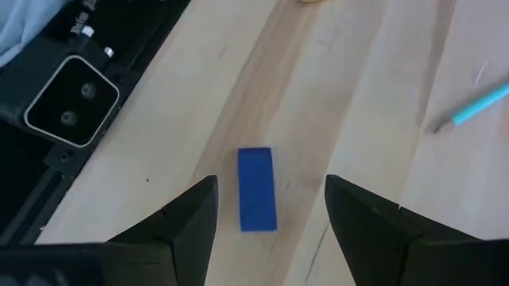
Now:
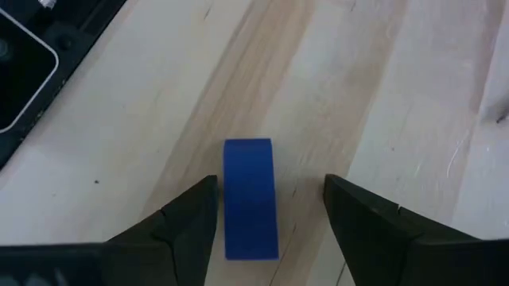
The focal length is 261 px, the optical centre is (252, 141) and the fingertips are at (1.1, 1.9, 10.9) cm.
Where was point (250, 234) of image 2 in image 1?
[257, 213]
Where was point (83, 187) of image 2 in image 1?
[138, 183]
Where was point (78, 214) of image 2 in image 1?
[136, 203]
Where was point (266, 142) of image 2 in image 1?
[267, 150]
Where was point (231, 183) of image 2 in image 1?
[244, 178]
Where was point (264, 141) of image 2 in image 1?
[265, 149]
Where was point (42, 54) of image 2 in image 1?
[109, 90]
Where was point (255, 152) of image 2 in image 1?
[259, 157]
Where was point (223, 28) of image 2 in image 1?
[234, 65]
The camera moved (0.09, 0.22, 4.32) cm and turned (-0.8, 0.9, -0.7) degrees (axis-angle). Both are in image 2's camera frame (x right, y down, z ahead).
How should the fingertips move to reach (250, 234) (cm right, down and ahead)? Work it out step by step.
Match in image 1: (257, 213)
Lens distortion: small
With the camera's turn undone = (257, 213) rotated by (0.8, -0.9, 0.7) degrees = (252, 209)
Disparity in y = 209 − 234 = -25 px
Pixels from centre = 209 − 141 = 68 px
Depth = (focal length × move down − pixels from centre × move ahead) / disparity = (261 × 0.22 − 68 × 4.32) / (-25) = (57.42 − 293.76) / (-25) = -236.34 / (-25) = 9.5 cm
Right of the camera = (x − centre x) × depth / focal length = (250 − 252) × 9.5 / 261 = -0.1 cm
Down from the camera = (y − centre y) × depth / focal length = (234 − 141) × 9.5 / 261 = 3.4 cm
From the fingertips = (right, down, depth) − fingertips = (-0.1, 3.4, 9.5) − (1.1, 1.9, 10.9) = (-1.2, 1.5, -1.4) cm
Between the fingers? yes
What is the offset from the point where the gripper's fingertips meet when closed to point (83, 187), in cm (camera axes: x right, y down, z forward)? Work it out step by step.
Match in image 1: (138, 183)
Lens distortion: small
With the camera's turn undone = (138, 183) rotated by (0.8, -0.9, 0.7) degrees = (133, 178)
Disparity in x = 133 − 83 = 50 px
Pixels from centre = 133 − 252 = -119 px
Depth = (focal length × move right − pixels from centre × move ahead) / disparity = (261 × 0.09 − (-119) × 4.32) / 50 = (23.49 − (-514.08)) / 50 = 537.57 / 50 = 10.8 cm
Right of the camera = (x − centre x) × depth / focal length = (83 − 252) × 10.8 / 261 = -7.0 cm
Down from the camera = (y − centre y) × depth / focal length = (187 − 141) × 10.8 / 261 = 1.9 cm
From the fingertips = (right, down, depth) − fingertips = (-7.0, 1.9, 10.8) − (1.1, 1.9, 10.9) = (-8.1, 0.0, -0.1) cm
Between the fingers? no
